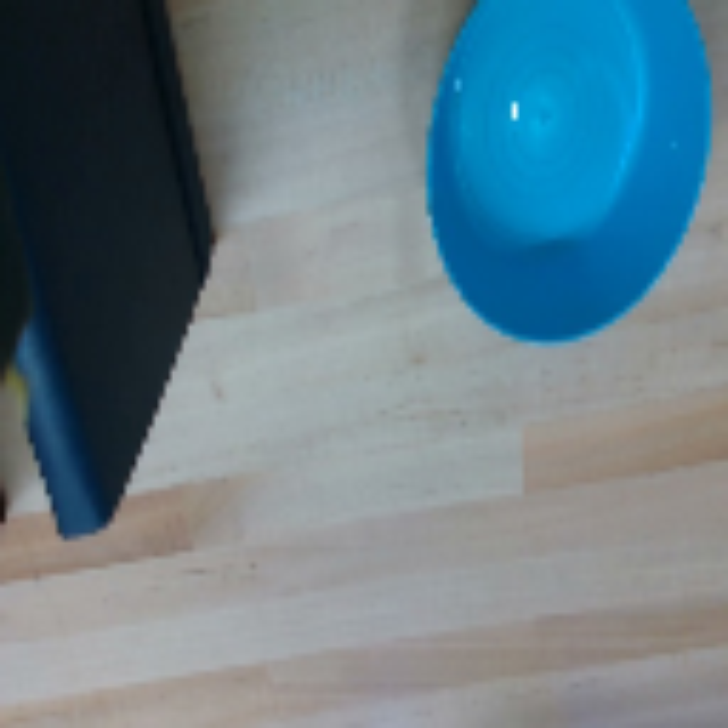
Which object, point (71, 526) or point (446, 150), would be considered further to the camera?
point (446, 150)

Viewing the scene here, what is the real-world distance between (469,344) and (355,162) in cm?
9.4

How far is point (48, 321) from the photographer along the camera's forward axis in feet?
0.670

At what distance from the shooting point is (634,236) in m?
0.326

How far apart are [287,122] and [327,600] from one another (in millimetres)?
221

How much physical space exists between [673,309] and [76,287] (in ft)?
0.926

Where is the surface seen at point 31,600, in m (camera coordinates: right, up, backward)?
(-0.203, -0.108, -0.430)

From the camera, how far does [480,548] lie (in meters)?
0.416

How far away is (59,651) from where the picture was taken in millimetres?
447

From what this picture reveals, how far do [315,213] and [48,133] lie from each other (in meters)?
0.142

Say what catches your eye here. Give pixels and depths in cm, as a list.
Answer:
- book (99, 241): 23.8 cm

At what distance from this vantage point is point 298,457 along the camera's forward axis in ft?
1.283

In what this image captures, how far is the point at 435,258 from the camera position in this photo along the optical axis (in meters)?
0.347

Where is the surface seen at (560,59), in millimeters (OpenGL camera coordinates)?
(86, 100, -313)

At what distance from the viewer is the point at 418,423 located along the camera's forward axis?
0.382 m

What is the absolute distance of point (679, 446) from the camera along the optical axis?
389mm

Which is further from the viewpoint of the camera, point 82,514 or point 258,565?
point 258,565

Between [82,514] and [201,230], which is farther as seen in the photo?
[201,230]
